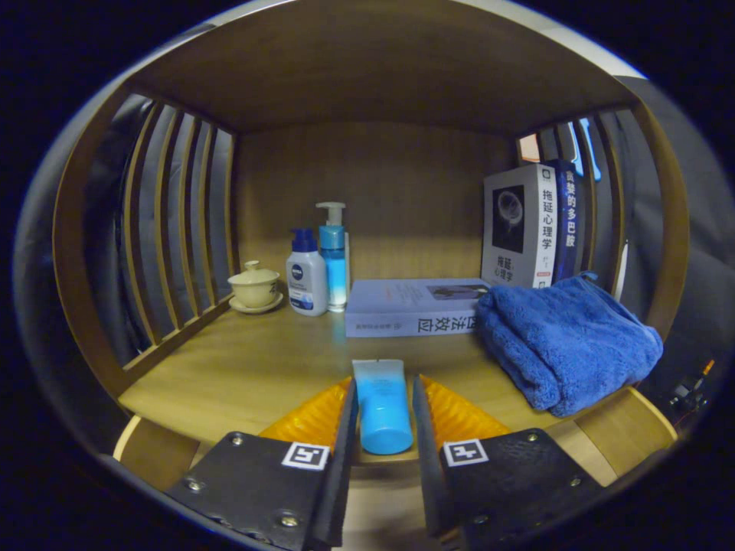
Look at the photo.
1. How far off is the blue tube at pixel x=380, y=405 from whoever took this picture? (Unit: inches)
About 5.2 in
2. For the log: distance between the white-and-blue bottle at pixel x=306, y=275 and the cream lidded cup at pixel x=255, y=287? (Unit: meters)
About 0.083 m
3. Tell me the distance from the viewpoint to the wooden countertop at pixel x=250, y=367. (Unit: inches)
About 8.6 in
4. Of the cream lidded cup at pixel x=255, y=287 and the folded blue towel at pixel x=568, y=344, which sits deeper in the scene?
The cream lidded cup
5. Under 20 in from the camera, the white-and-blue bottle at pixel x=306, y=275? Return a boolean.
True
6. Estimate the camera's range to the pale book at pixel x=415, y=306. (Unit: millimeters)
About 306 mm
